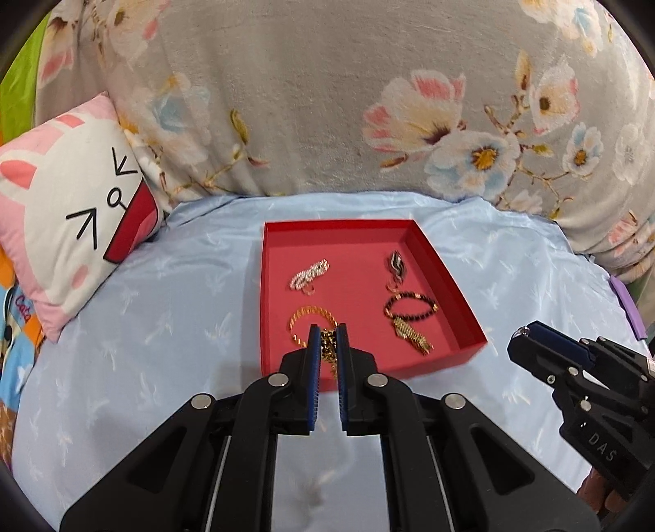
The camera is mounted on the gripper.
Input: What distance is the point at (138, 284) from the camera at?
Output: 31.4 centimetres
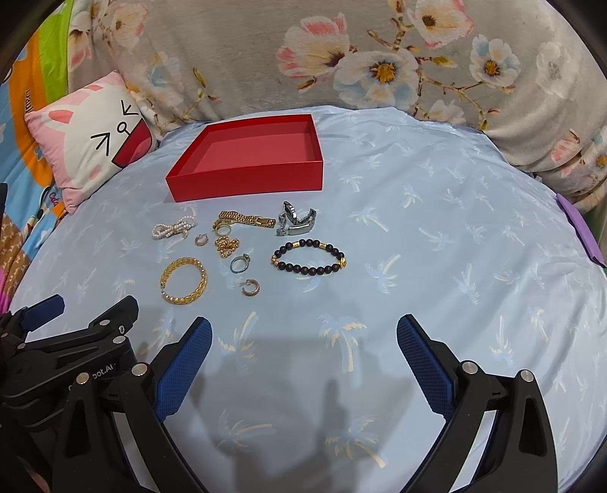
Input: What distance is the point at (338, 363) from the camera at?
Output: 17.8 centimetres
